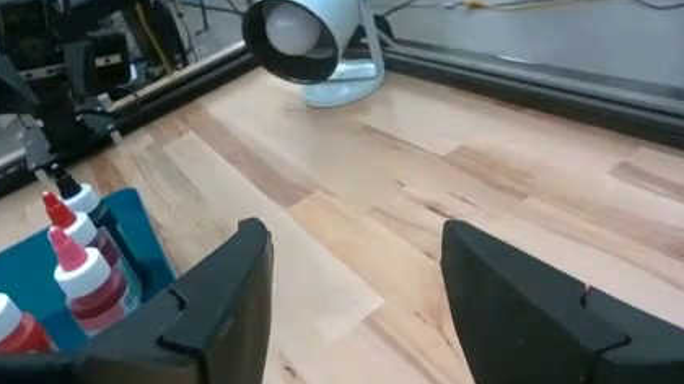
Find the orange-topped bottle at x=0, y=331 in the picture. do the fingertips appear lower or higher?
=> Higher
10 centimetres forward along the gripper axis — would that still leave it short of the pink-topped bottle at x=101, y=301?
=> Yes
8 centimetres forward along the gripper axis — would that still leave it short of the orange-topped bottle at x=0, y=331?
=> Yes
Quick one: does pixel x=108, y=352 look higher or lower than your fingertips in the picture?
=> Lower
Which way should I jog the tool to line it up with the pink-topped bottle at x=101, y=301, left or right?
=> Left
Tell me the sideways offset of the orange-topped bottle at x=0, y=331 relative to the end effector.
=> Left by 17.3 centimetres
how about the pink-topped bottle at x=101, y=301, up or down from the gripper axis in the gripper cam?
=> Down
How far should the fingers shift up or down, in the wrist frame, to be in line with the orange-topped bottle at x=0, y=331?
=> Down by 13.0 centimetres
